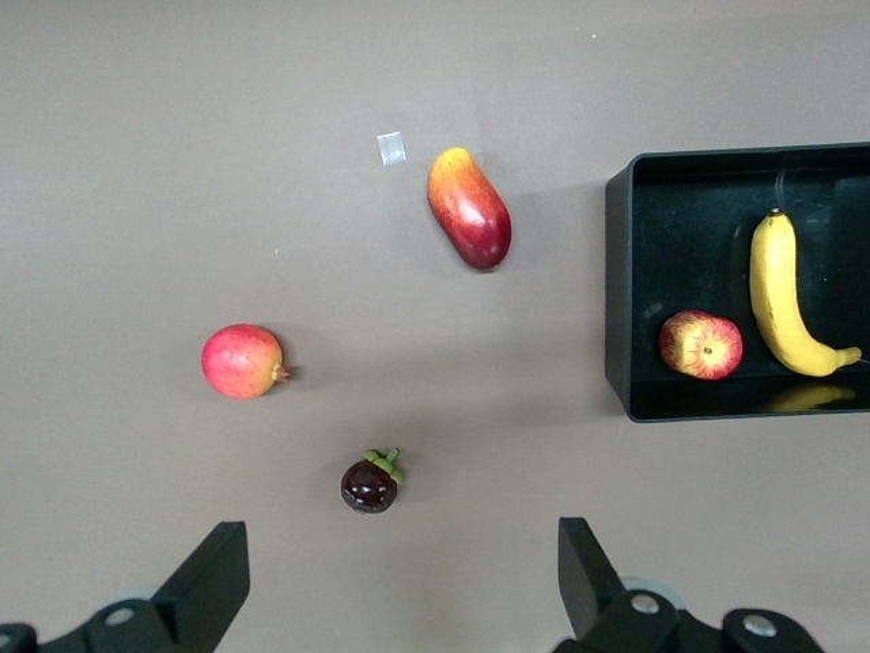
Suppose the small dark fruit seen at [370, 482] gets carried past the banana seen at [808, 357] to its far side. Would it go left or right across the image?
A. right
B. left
A.
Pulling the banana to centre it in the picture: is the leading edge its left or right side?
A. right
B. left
B.
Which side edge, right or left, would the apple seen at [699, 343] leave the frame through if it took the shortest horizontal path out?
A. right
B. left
A.
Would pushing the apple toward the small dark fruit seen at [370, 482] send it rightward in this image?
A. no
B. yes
A.
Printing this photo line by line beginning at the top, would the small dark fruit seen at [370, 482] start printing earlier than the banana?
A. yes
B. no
B.
